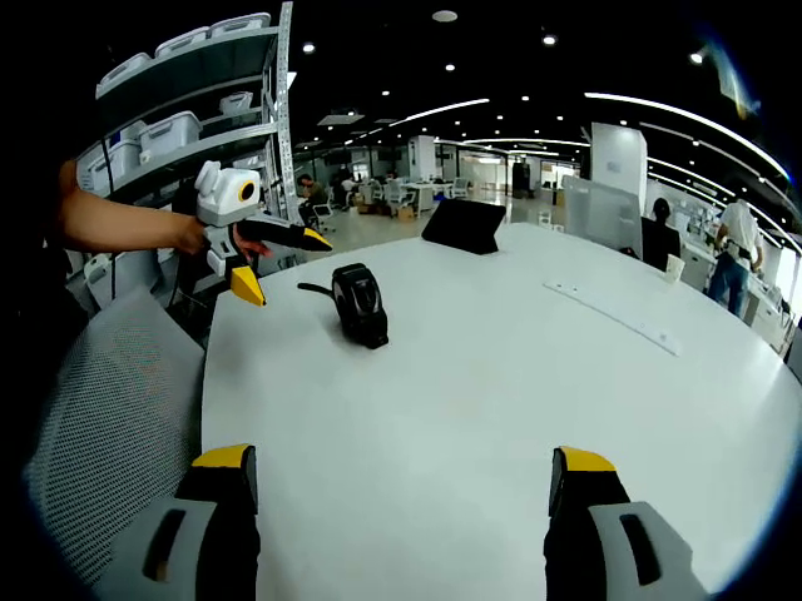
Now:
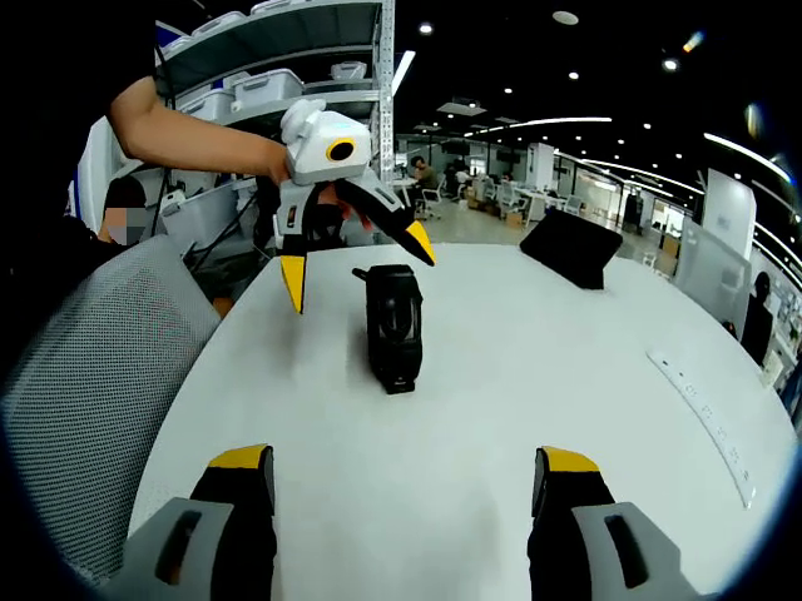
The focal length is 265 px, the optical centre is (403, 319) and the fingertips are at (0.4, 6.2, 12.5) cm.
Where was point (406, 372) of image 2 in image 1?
[379, 331]
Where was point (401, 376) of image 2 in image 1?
[377, 334]
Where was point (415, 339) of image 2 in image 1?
[379, 309]
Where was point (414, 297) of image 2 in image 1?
[373, 280]
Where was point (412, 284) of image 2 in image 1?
[368, 273]
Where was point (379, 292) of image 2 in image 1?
[348, 282]
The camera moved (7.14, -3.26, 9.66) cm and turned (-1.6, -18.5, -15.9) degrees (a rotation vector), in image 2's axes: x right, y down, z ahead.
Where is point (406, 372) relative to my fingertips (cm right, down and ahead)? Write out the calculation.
Same point in image 1: (379, 331)
Lens distortion: small
With the camera's turn undone = (379, 331) rotated by (1.6, 18.5, 15.9) degrees = (463, 329)
Shift in x = 463 − 406 = 57 px
Pixels from centre = 463 − 403 = 60 px
Depth = (focal length × move right − pixels from centre × move ahead) / shift = (265 × 7.14 − 60 × 9.66) / 57 = (1892.1 − 579.6) / 57 = 1312.5 / 57 = 23.0 cm
Right of the camera = (x − centre x) × depth / focal length = (406 − 403) × 23.0 / 265 = 0.3 cm
Down from the camera = (y − centre y) × depth / focal length = (372 − 319) × 23.0 / 265 = 4.6 cm
From the fingertips = (right, down, depth) − fingertips = (0.3, 4.6, 23.0) − (0.4, 6.2, 12.5) = (-0.1, -1.6, 10.5) cm
Would closing now pinch that exact spot? no
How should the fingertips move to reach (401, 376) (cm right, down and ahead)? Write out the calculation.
Same point in image 1: (377, 334)
Lens distortion: small
With the camera's turn undone = (377, 334) rotated by (1.6, 18.5, 15.9) degrees = (460, 331)
Shift in x = 460 − 401 = 59 px
Pixels from centre = 460 − 403 = 57 px
Depth = (focal length × move right − pixels from centre × move ahead) / shift = (265 × 7.14 − 57 × 9.66) / 59 = (1892.1 − 550.62) / 59 = 1341.48 / 59 = 22.7 cm
Right of the camera = (x − centre x) × depth / focal length = (401 − 403) × 22.7 / 265 = -0.2 cm
Down from the camera = (y − centre y) × depth / focal length = (376 − 319) × 22.7 / 265 = 4.9 cm
From the fingertips = (right, down, depth) − fingertips = (-0.2, 4.9, 22.7) − (0.4, 6.2, 12.5) = (-0.6, -1.3, 10.2) cm
Would closing now pinch that exact spot? no
